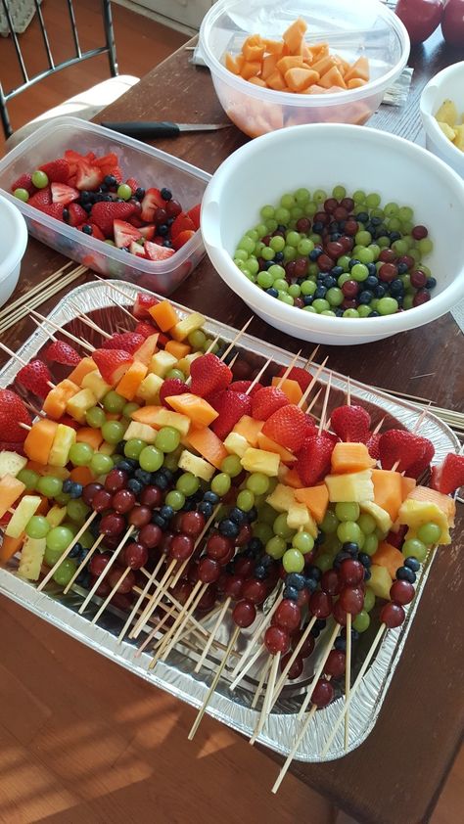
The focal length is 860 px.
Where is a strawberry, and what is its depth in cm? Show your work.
Position in the image: (401, 449)
Edges: (380, 452), (429, 442)
Span in the image = sqrt((429 - 380)^2 + (452 - 442)^2) = 50 px
Actual span ≈ 4.2 cm
Depth = focal length * actual span / span in the image = 860 * 4.2 / 50 = 72.2 cm
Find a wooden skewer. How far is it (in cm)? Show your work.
Position in the image: (213, 684)
Edges: (189, 740), (239, 626)
Span in the image = sqrt((239 - 189)^2 + (740 - 626)^2) = 124 px
Actual span ≈ 9.2 cm
Depth = focal length * actual span / span in the image = 860 * 9.2 / 124 = 63.8 cm
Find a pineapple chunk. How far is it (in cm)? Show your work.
Position in the image: (350, 487)
Edges: (327, 487), (373, 485)
Span in the image = sqrt((373 - 327)^2 + (487 - 485)^2) = 46 px
Actual span ≈ 3.7 cm
Depth = focal length * actual span / span in the image = 860 * 3.7 / 46 = 69.2 cm
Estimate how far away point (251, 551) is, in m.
0.727
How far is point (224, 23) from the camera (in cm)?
107.0
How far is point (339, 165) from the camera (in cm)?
95.5
